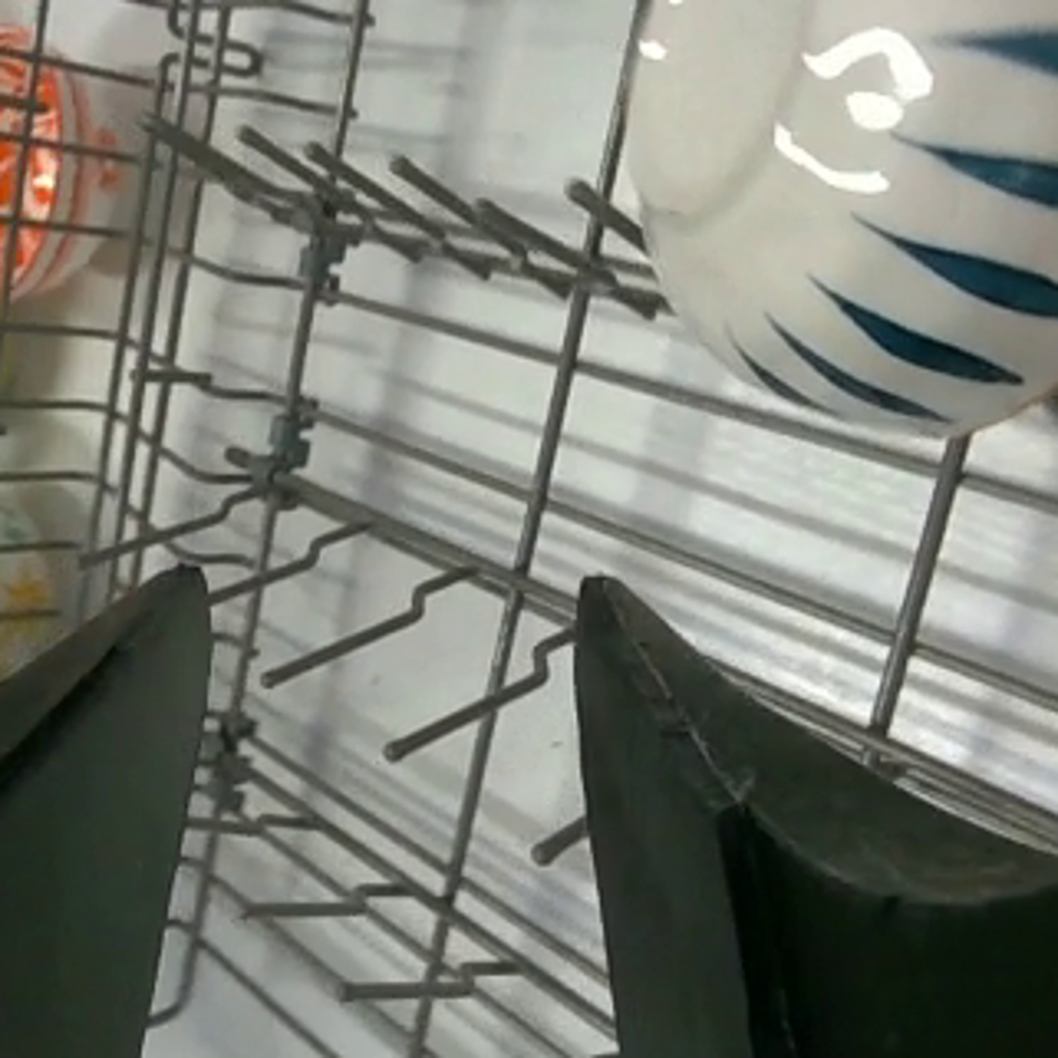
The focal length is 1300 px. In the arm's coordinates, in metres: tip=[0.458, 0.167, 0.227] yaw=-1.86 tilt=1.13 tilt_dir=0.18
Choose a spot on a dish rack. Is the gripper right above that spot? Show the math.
Dish rack: at (374, 374)
Going straight down, the gripper lands at: (1031, 566)
Offset right in the picture ≈ -0.216 m
Offset up in the picture ≈ 0.060 m
Picture right, in the arm's axes = (cos(yaw), sin(yaw)) = (cos(-1.86), sin(-1.86)) = (-0.285, -0.958)
Picture up, in the arm's axes = (-sin(yaw), cos(yaw)) = (0.958, -0.285)
Move = offset right × picture right + offset up × picture up = -0.216 × (-0.285, -0.958) + 0.060 × (0.958, -0.285) = (0.119, 0.190) m
Target = tip + move = (0.458, 0.167) + (0.119, 0.190) = (0.577, 0.357) m
Length of the move = √(0.119² + 0.190²) = 0.224 m
Lined up (within 0.02 m)? 0.224 ≥ 0.02, so no
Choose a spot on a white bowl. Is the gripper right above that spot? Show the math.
White bowl: at (944, 34)
Going straight down, the gripper lands at: (1031, 566)
Offset right in the picture ≈ 0.041 m, after correcting for the viewing angle (in raw pixels, the point is left of the landing spot)
Offset up in the picture ≈ 0.074 m
Picture right, in the arm's axes = (cos(yaw), sin(yaw)) = (cos(-1.86), sin(-1.86)) = (-0.285, -0.958)
Picture up, in the arm's axes = (-sin(yaw), cos(yaw)) = (0.958, -0.285)
Move = offset right × picture right + offset up × picture up = 0.041 × (-0.285, -0.958) + 0.074 × (0.958, -0.285) = (0.059, -0.060) m
Target = tip + move = (0.458, 0.167) + (0.059, -0.060) = (0.517, 0.107) m
Length of the move = √(0.059² + (-0.060)²) = 0.084 m
Lined up (within 0.02 m)? 0.084 ≥ 0.02, so no
